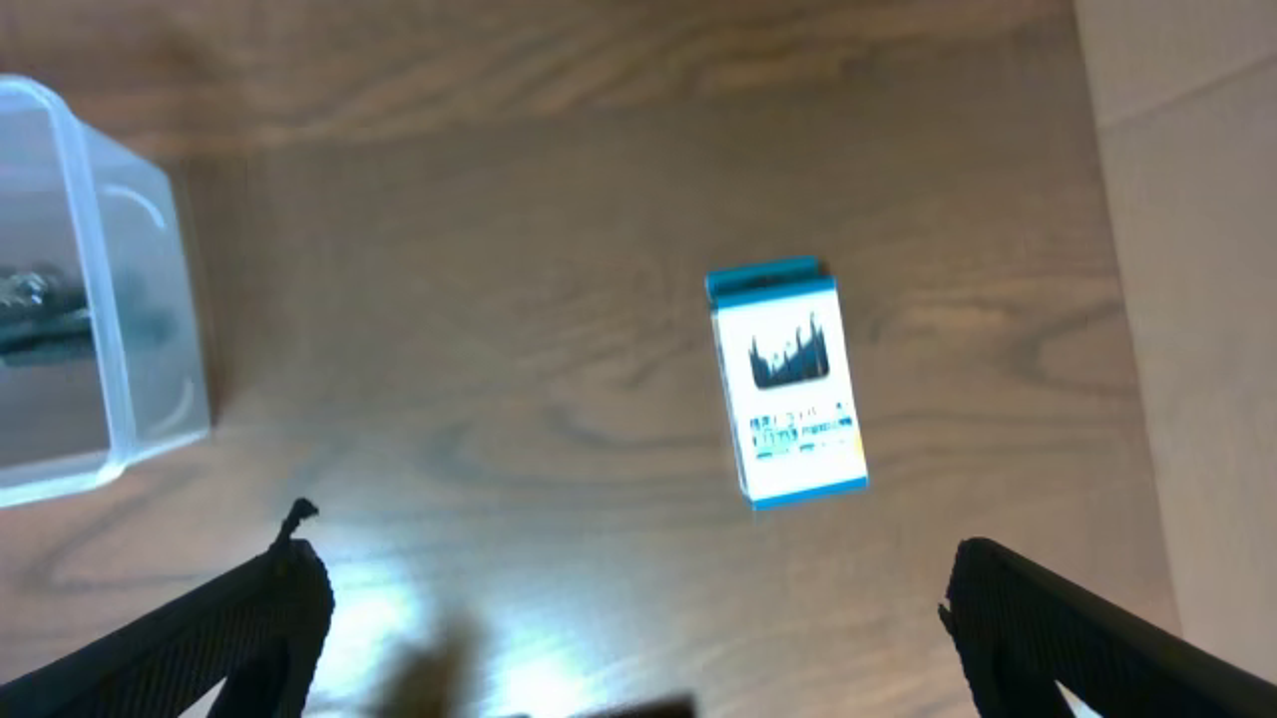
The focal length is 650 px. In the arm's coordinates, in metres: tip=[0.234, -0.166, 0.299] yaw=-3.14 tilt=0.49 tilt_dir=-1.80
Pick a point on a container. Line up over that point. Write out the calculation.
Container: pixel (100, 188)
Spot straight below the gripper: (574, 436)
Gap right in the image ≈ -0.225 m
Gap up in the image ≈ 0.121 m
Image right, in the arm's axes = (cos(yaw), sin(yaw)) = (cos(-3.14), sin(-3.14)) = (-1.000, -0.002)
Image up, in the arm's axes = (-sin(yaw), cos(yaw)) = (0.002, -1.000)
Move = gap right × image right + gap up × image up = -0.225 × (-1.000, -0.002) + 0.121 × (0.002, -1.000) = (0.225, -0.121) m
Goal = tip + move = (0.234, -0.166) + (0.225, -0.121) = (0.459, -0.287) m
Distance to move = √(0.225² + (-0.121)²) = 0.255 m
Lined up before moving (within 0.02 m)? 0.255 ≥ 0.02, so no
